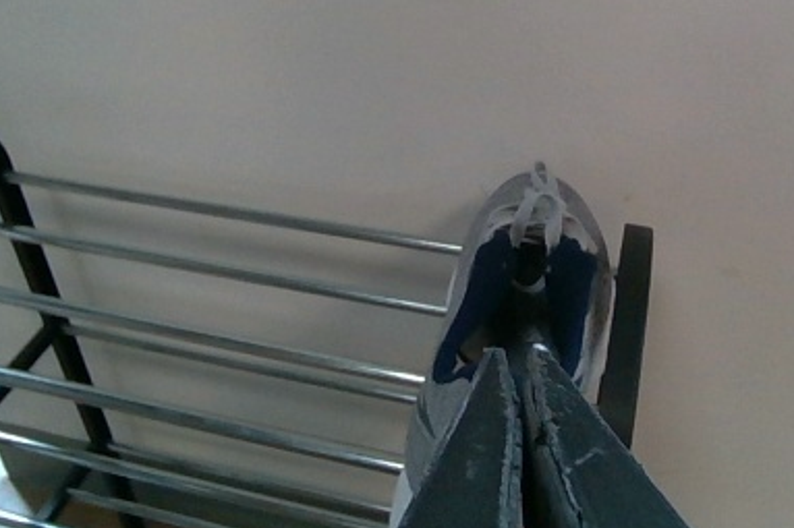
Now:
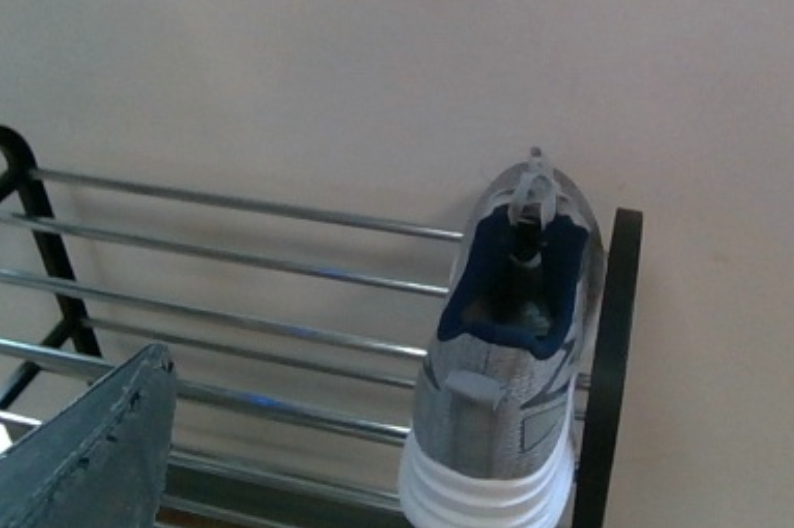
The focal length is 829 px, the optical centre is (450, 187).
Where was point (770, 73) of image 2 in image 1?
[789, 81]
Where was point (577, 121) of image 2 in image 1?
[582, 129]
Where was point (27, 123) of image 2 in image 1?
[3, 124]
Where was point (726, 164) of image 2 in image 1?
[740, 176]
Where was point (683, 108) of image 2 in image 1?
[695, 117]
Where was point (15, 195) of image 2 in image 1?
out of view
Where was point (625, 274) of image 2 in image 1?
[634, 296]
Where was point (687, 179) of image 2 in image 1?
[698, 190]
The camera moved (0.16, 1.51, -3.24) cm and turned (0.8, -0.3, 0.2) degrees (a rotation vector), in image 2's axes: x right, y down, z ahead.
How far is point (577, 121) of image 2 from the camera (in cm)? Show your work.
In image 1: (582, 129)
Lens distortion: small
Corrected for the turn = (582, 129) rotated by (-0.8, 0.3, -0.2) degrees = (586, 140)
Parallax in y = 140 - 121 = 19 px
Pixels from centre = 140 - 187 = -47 px
Depth = (focal length × move down - pixels from centre × move ahead) / parallax = (829 × 1.51 - (-47) × (-3.24)) / 19 = (1251.79 - 152.28) / 19 = 1099.51 / 19 = 57.9 cm
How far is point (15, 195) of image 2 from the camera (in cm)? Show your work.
In image 1: out of view, so can't triangulate
Depth by eye ≈ 70.0 cm
